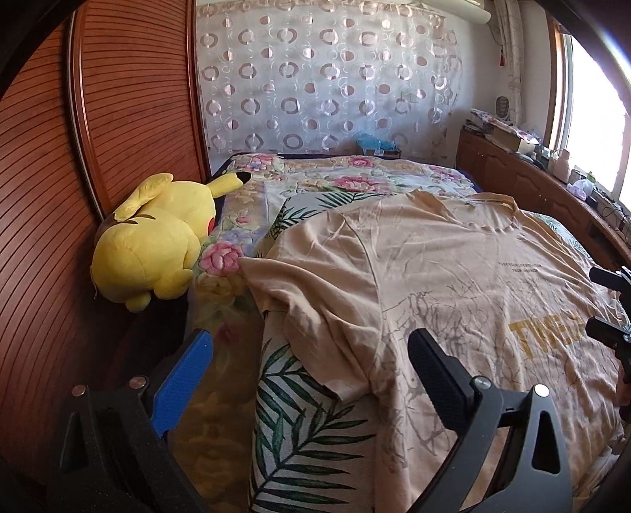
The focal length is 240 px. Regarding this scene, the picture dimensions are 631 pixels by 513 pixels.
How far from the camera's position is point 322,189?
37.84 inches

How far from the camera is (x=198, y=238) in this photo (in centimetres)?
51.5

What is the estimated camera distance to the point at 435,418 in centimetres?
12.3

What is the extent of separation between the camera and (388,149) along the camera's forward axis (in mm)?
1708

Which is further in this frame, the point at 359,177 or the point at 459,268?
the point at 359,177

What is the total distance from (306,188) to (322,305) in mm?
885

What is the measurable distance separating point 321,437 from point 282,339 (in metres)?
0.079

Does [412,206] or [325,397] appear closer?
[325,397]

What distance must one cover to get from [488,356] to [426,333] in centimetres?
11.9

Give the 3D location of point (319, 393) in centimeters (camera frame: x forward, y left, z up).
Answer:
(14.7, -0.7, -8.5)

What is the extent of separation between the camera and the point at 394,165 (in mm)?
1236

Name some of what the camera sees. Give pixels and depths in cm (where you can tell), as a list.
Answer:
- low wooden cabinet [532, 185]
- leaf-and-flower bedspread [308, 434]: 12.6 cm
- peach T-shirt [453, 276]: 22.1 cm
- slatted wooden wardrobe [59, 157]
- yellow plush toy [154, 245]: 37.9 cm

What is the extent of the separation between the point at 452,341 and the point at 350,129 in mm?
1976

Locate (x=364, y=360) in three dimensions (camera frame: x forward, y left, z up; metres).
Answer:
(0.149, -0.037, -0.062)

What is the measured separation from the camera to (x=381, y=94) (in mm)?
1538

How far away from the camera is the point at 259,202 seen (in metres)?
0.847

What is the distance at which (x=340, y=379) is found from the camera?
0.149m

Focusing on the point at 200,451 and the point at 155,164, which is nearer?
the point at 200,451
